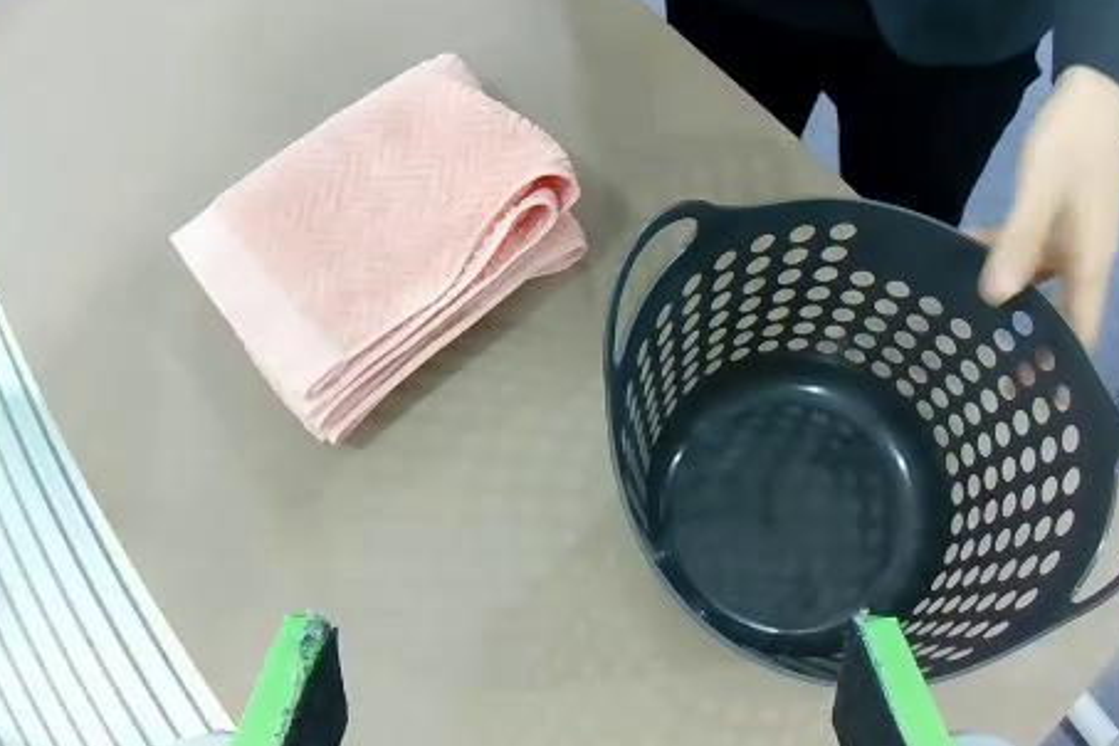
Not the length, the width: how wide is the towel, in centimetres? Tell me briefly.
Around 24.5 centimetres across.
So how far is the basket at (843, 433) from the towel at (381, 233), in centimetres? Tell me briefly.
Looks like 34.3 centimetres.
